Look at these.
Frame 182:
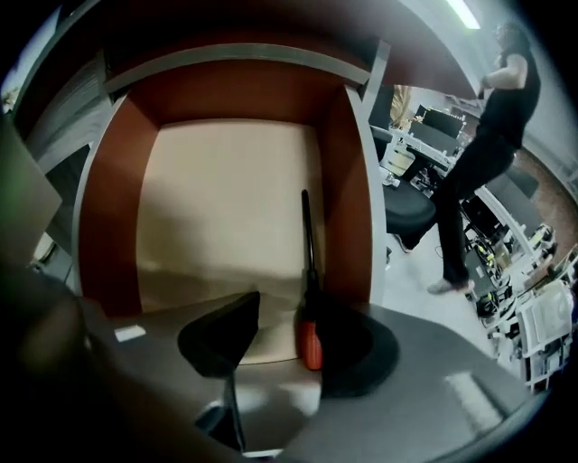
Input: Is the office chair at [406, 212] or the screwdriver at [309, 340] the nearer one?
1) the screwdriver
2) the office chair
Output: 1
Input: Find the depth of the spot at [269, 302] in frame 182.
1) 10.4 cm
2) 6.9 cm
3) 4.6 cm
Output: 1
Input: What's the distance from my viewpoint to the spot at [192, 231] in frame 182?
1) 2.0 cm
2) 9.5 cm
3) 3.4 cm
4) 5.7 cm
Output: 2
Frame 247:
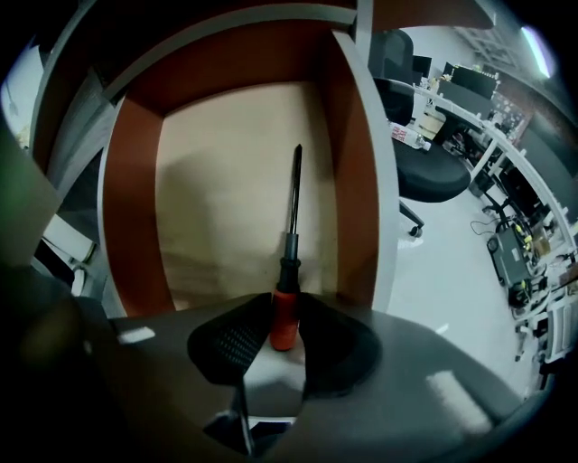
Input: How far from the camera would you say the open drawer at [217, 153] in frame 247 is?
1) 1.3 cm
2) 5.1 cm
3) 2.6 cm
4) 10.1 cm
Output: 4
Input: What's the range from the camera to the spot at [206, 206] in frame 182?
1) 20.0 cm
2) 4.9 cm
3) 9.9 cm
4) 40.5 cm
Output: 3
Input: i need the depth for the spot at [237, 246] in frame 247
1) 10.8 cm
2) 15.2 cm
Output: 1
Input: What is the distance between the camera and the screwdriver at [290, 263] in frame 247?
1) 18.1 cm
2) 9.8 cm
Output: 2
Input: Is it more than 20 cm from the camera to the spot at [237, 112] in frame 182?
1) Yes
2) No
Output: 2
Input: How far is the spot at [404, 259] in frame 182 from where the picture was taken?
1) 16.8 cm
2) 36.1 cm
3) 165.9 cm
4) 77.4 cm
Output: 4
